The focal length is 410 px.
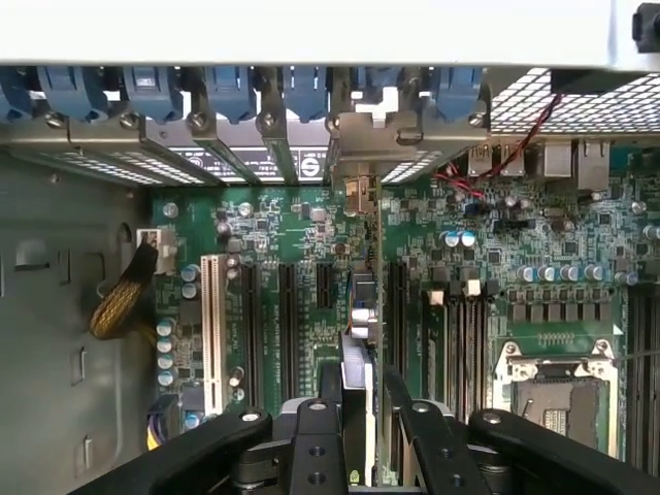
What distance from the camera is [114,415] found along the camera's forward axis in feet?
0.640

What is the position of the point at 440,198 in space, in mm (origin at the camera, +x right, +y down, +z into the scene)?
(64, -31, 231)

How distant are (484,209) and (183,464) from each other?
0.610 ft

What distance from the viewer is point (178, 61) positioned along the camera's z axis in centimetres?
7.6

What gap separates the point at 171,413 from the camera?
0.218 meters

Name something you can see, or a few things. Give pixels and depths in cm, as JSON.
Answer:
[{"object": "gpu", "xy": [360, 396], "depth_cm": 12.4}]

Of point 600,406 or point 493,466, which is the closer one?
point 493,466

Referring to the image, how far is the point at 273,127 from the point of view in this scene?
0.391 ft

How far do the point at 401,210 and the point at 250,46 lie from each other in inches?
6.51

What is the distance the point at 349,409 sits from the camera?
4.89 inches

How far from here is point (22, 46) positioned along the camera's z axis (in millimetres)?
74

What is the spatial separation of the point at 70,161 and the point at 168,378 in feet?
0.426

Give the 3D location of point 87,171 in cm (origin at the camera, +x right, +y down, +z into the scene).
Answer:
(-9.5, -3.1, 15.7)

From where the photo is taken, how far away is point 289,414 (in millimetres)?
110

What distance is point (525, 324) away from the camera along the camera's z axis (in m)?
0.235

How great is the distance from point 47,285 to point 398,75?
0.467ft

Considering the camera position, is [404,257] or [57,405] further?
[404,257]

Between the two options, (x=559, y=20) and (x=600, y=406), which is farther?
(x=600, y=406)
